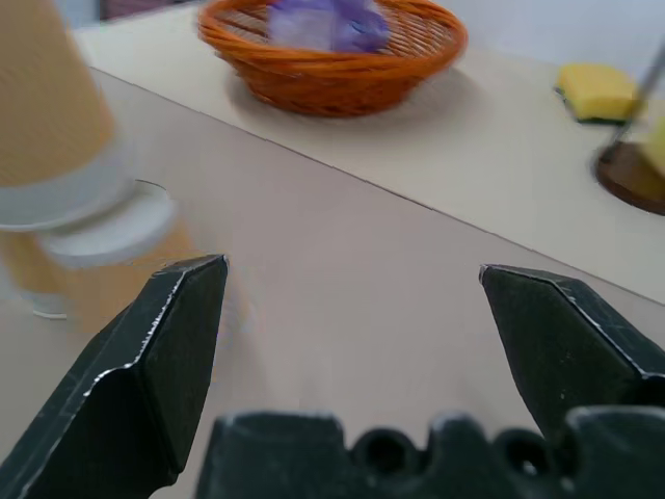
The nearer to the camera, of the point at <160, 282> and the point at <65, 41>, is the point at <160, 282>.
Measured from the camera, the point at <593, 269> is 27.3 centimeters away.
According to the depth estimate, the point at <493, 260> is 27.7 centimeters from the camera.
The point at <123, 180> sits 17.6 centimeters from the camera.
